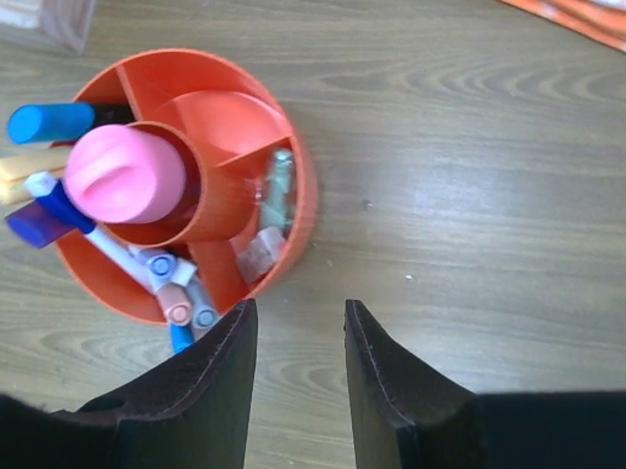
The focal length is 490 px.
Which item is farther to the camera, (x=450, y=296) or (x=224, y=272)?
(x=450, y=296)

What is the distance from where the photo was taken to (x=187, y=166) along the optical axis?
0.238 meters

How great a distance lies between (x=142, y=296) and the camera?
291 millimetres

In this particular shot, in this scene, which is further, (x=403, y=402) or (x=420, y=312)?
(x=420, y=312)

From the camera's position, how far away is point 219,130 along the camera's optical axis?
32.8 centimetres

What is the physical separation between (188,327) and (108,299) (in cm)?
6.9

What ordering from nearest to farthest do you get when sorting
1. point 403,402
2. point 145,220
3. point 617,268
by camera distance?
1. point 403,402
2. point 145,220
3. point 617,268

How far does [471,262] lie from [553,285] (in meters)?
0.057

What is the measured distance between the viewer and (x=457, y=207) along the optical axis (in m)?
0.332

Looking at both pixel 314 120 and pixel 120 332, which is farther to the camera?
pixel 120 332

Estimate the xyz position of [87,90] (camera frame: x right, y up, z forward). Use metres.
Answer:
(-0.125, 0.079, 0.269)

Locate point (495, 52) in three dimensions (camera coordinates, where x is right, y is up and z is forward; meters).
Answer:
(0.123, 0.123, 0.326)

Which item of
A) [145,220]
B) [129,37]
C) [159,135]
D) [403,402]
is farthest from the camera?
[129,37]

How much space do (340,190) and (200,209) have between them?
13.4 cm

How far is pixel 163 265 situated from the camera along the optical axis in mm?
228

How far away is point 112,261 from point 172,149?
0.104 meters

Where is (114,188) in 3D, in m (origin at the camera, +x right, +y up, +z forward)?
(-0.082, 0.019, 0.200)

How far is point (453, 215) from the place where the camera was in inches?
13.09

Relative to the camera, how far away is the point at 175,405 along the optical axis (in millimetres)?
73

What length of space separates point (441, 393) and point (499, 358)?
0.921 ft

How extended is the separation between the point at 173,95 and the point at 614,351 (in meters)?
0.341

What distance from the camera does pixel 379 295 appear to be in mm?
341

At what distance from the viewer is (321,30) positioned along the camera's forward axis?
344 mm
